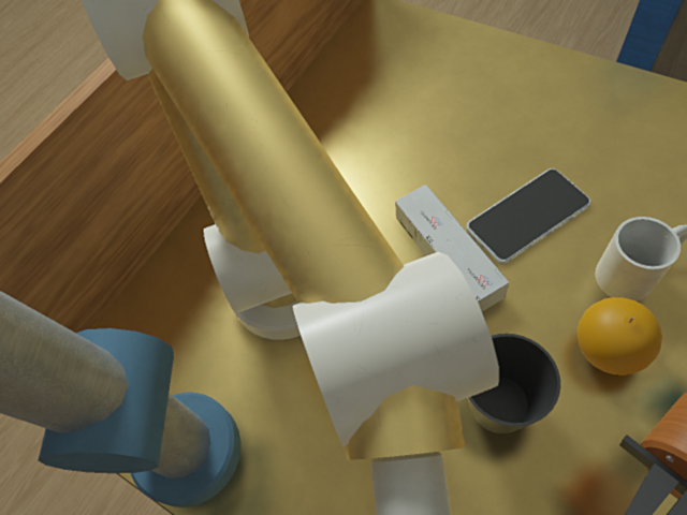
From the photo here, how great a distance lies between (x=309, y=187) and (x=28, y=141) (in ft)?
1.108

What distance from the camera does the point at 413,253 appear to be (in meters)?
0.734

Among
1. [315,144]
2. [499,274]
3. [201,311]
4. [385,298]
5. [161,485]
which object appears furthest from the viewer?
[201,311]

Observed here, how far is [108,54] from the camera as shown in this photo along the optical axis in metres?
0.443

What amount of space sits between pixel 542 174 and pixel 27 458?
1.325 meters

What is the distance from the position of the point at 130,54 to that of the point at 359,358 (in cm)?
29.7

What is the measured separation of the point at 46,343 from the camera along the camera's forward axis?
14.58 inches

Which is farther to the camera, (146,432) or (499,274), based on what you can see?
(499,274)

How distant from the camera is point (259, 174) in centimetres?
39.7

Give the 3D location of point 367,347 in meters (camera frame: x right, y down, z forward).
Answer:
(0.015, 0.054, 0.351)

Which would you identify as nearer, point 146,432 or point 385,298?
point 385,298

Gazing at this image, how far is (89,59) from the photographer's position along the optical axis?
2.081m

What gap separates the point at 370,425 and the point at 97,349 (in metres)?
0.216

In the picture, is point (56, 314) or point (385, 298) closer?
point (385, 298)

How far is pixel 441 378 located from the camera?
0.358m

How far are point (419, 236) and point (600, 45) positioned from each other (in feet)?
4.882

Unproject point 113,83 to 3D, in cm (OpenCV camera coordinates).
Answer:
(-24.0, -18.2, 60.6)

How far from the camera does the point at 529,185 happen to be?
0.757 m

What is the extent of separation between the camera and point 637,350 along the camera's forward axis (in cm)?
57.6

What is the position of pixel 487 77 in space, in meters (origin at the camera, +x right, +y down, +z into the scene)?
(0.216, -0.269, 0.870)

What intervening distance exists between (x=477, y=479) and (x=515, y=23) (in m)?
1.733

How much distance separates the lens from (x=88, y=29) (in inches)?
85.32

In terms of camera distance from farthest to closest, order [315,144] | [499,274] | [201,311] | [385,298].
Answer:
[201,311]
[499,274]
[315,144]
[385,298]
